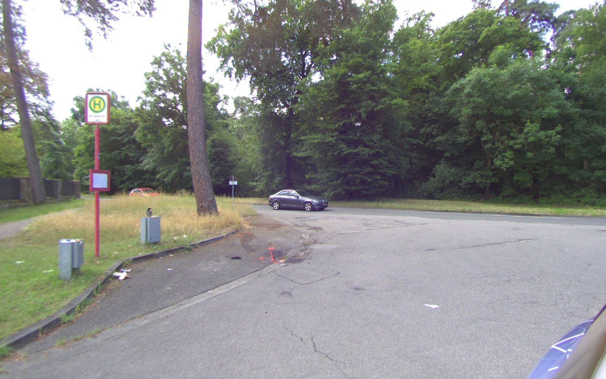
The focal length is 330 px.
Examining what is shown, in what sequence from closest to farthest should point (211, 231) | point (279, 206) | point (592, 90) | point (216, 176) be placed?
1. point (211, 231)
2. point (279, 206)
3. point (592, 90)
4. point (216, 176)

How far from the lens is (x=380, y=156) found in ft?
93.3

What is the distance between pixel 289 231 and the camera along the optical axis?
494 inches

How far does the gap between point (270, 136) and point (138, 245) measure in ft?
81.6

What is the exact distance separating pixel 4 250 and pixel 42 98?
739 inches

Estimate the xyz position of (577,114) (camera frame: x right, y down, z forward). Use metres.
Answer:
(22.13, -5.80, 26.53)

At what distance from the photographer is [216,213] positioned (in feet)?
44.7

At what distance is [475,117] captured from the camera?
27.9 meters

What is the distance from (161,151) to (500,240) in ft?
141

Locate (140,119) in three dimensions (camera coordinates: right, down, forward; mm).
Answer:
(-21950, -9082, 43749)

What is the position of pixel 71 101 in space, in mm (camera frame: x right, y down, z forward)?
(-45402, -16527, 63457)

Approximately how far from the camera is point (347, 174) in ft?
94.6

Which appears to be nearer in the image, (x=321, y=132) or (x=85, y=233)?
(x=85, y=233)

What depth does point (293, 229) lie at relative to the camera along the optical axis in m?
12.8

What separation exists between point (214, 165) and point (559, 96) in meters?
33.5

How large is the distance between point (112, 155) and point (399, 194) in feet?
138

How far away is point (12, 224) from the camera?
41.3 ft

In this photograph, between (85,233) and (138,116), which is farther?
(138,116)

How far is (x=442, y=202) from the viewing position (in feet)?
81.5

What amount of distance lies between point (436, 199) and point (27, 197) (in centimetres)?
3135

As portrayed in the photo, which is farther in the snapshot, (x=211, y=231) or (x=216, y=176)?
(x=216, y=176)

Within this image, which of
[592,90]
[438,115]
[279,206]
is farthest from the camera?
[438,115]

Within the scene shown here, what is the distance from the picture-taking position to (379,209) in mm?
22223
